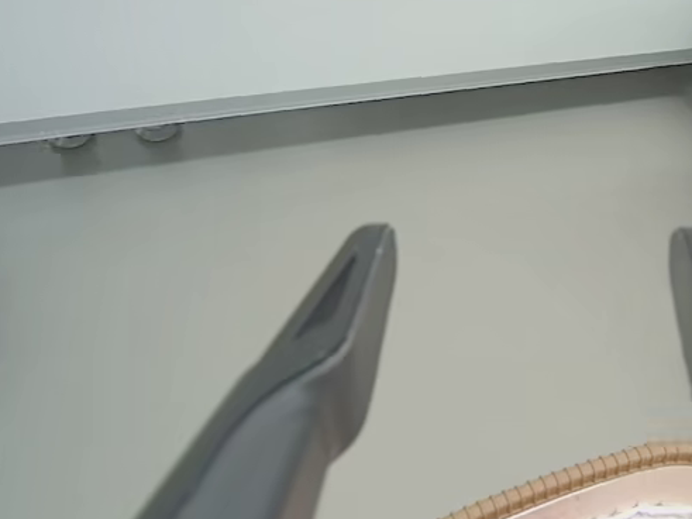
Question: Depth order question: does pixel <660, 109> come after pixel <78, 322> going away from the camera? Write 1 for yes and 0 for no.
Answer: 1

Question: i need the depth for pixel <34, 423>
Give it in centimetres. Roughly is fine.
Answer: I'd estimate 52 centimeters.

Question: how far away is pixel <86, 514> from the camera in this shot
Give it in centimetres. Roughly is fine.
Answer: 48 centimeters or so.

Question: Along the viewing direction, how far away is pixel <181, 134> (centimetres)? Roughly is fine.
Answer: Roughly 71 centimeters.

